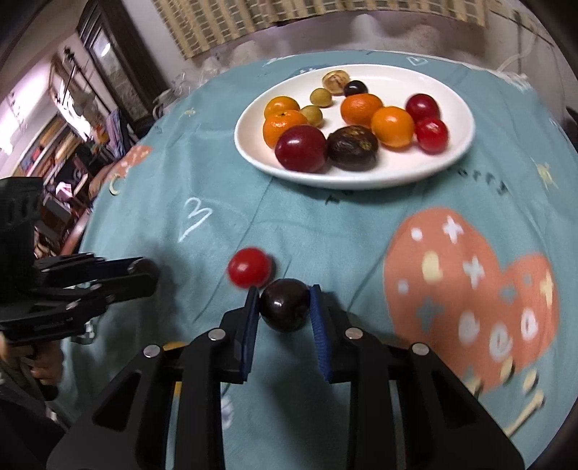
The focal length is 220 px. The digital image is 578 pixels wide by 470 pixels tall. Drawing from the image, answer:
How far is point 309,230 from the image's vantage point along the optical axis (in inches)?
6.29

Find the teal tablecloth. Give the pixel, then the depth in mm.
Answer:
[324, 224], 158 mm

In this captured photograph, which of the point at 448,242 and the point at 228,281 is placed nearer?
the point at 448,242

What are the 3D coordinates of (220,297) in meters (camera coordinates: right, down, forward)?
(-0.048, 0.045, 0.155)

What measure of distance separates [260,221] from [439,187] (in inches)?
5.86

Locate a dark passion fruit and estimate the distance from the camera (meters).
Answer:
[353, 147], 0.153 meters

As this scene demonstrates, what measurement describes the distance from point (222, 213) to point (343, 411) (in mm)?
185

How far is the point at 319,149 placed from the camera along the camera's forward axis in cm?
15.6

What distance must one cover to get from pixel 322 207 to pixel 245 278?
77mm

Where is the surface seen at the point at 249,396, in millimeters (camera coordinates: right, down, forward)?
(-23, 100, 111)

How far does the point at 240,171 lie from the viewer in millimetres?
224

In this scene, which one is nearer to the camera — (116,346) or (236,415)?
(236,415)

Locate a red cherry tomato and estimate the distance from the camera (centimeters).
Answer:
[249, 268], 14.1 centimeters

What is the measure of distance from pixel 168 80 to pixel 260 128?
1.57m

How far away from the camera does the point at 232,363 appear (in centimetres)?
6.6

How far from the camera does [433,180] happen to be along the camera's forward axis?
0.15 metres

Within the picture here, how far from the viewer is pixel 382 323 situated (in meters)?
0.11

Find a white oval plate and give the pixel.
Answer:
[458,105]

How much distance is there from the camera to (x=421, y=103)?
148mm

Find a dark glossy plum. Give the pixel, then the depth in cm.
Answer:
(285, 304), 11.3 cm

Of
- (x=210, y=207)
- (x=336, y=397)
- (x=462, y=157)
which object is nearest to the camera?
(x=336, y=397)

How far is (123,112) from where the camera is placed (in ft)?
4.13
